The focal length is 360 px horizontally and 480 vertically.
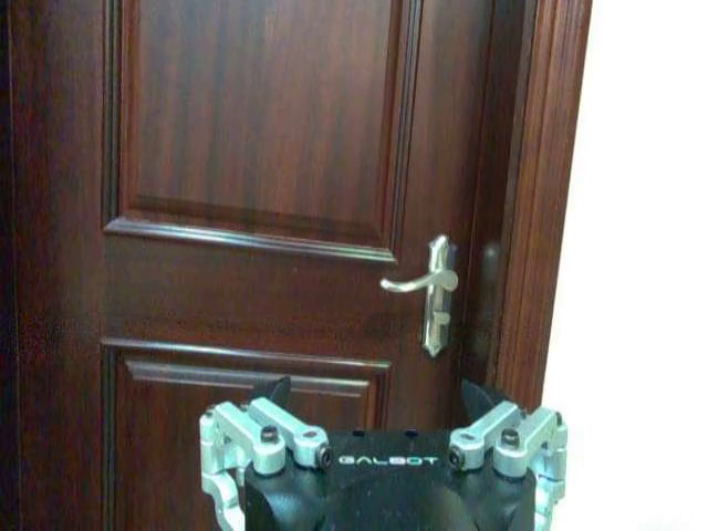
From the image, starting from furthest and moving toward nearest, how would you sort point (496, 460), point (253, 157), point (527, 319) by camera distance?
point (253, 157) > point (527, 319) > point (496, 460)

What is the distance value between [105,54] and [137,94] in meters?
0.055

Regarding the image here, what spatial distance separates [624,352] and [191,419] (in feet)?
2.136

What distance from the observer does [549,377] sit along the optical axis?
0.506 meters

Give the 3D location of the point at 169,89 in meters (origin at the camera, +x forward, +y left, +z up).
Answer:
(0.515, 0.273, 0.196)

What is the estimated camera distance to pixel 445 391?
591 millimetres

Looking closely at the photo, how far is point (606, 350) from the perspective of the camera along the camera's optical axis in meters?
0.509

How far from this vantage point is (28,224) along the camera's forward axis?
1.670 feet

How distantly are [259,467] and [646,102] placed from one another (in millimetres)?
591

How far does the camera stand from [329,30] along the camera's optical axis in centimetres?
52.6

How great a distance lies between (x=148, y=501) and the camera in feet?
1.881

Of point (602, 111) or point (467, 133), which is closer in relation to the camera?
point (602, 111)

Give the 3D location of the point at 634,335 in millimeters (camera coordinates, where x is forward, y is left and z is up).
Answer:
(511, -393, -70)

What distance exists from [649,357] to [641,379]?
0.088 feet

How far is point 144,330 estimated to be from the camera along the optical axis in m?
0.542

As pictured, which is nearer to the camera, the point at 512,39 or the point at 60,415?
the point at 512,39

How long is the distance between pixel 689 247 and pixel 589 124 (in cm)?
20.3

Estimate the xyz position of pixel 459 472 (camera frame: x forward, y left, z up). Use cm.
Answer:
(12.4, -3.5, -5.2)

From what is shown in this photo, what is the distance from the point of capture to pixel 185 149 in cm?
52.5

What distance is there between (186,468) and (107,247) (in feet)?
0.928

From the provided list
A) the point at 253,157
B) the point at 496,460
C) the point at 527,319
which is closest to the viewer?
the point at 496,460

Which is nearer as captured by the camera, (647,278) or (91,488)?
(647,278)

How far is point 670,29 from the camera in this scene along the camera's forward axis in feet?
1.549
